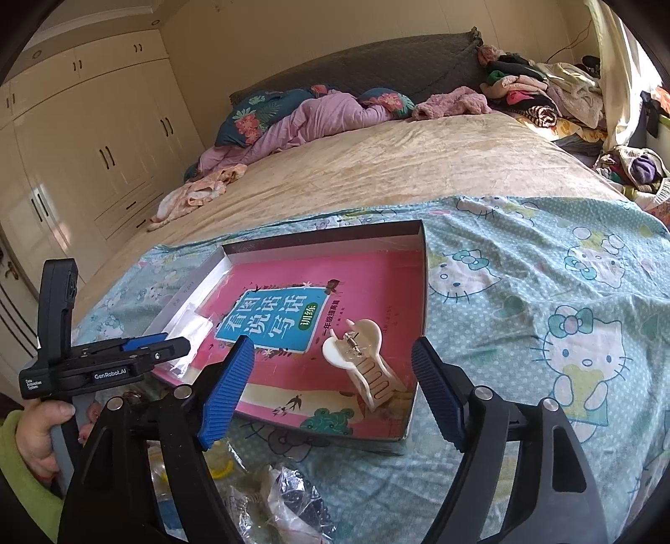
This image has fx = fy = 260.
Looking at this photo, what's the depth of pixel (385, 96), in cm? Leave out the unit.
114.5
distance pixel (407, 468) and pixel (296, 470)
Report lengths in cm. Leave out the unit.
6.9
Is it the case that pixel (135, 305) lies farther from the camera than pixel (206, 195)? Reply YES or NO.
NO
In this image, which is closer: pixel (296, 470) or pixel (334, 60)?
pixel (296, 470)
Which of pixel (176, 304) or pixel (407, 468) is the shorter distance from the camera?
pixel (407, 468)
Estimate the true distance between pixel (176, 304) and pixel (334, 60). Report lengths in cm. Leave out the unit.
203.4
